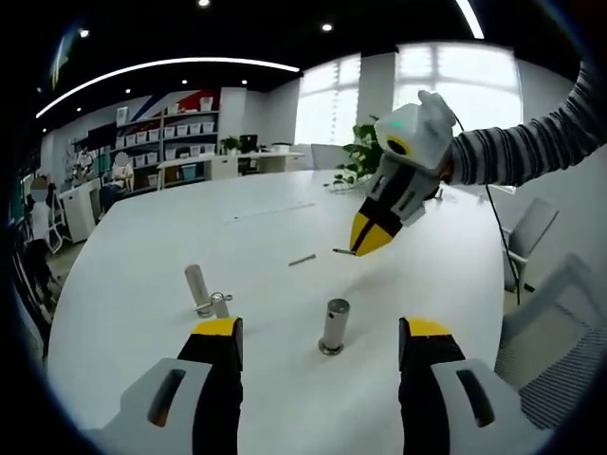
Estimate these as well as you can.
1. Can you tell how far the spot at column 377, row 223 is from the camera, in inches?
8.7
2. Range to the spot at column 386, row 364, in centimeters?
16.7
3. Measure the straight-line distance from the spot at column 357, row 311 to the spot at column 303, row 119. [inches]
176.5
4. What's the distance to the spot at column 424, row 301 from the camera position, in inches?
10.0
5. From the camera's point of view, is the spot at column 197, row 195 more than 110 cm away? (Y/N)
N
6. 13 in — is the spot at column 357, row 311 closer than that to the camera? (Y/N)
Y
